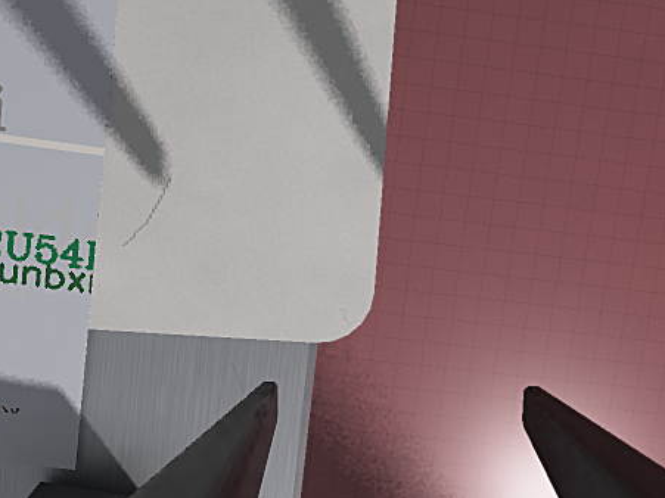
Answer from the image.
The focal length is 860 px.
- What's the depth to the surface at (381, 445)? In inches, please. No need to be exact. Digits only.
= 40
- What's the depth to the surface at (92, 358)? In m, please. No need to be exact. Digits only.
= 0.21
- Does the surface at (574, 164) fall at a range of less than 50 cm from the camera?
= No.
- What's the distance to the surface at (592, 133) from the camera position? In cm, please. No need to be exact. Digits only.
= 96
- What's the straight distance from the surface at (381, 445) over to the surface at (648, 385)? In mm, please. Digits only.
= 325
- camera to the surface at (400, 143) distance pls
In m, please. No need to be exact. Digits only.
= 0.96
